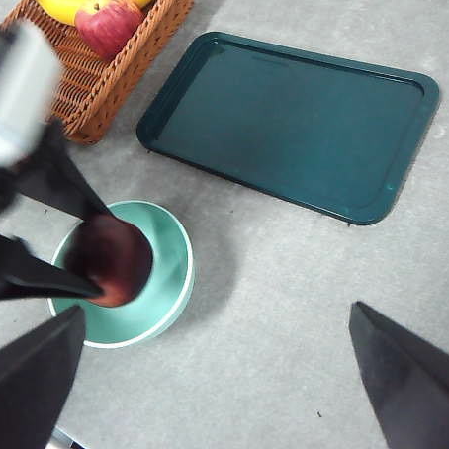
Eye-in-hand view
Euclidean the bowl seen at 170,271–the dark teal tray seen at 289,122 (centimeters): 18.4
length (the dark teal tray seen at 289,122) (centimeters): 27.1
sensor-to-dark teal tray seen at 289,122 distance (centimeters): 43.4
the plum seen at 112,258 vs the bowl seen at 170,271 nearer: plum
